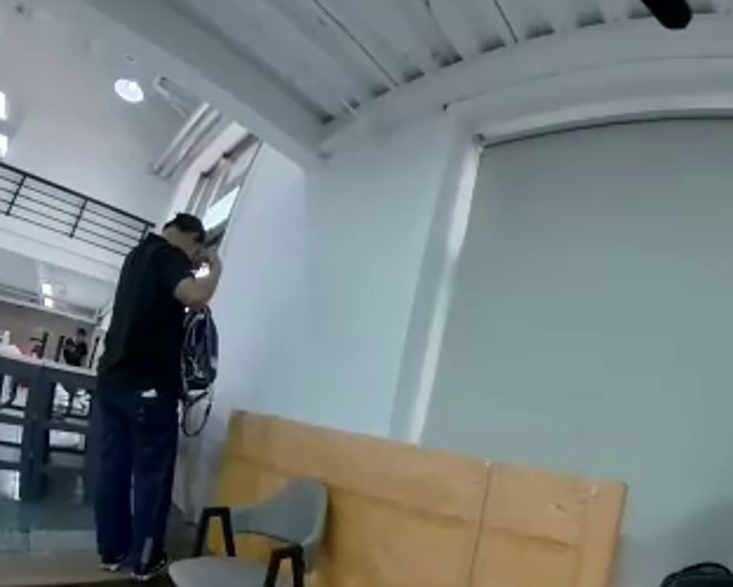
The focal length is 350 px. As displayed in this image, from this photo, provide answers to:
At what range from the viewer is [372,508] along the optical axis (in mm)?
1154

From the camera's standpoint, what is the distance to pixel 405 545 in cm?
99.9

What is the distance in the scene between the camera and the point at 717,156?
3.367 ft

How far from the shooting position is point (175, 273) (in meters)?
1.607

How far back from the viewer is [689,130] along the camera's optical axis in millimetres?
1155

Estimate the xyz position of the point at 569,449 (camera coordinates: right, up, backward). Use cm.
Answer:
(66.5, -50.1, -96.2)

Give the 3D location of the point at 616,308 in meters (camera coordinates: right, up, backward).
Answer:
(0.863, -0.004, -1.062)

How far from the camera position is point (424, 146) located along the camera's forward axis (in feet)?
6.274

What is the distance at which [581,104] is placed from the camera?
1.495 meters

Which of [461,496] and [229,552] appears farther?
[229,552]

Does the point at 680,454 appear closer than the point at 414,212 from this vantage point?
Yes

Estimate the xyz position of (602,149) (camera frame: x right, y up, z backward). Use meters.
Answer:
(0.979, 0.725, -1.396)

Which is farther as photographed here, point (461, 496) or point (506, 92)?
point (506, 92)

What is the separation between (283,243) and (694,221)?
2.283 meters

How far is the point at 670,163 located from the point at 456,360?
124.3 cm

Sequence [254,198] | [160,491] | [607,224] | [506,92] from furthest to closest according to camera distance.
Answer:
[254,198] > [506,92] > [160,491] > [607,224]

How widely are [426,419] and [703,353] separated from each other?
1100 mm

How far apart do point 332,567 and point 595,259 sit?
1621 mm

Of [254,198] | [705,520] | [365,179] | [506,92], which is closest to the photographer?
[705,520]

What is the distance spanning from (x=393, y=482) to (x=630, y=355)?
0.959 metres

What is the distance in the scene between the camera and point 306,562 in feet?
3.255

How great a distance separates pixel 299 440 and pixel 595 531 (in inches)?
51.11

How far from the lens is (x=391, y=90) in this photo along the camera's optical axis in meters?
2.207
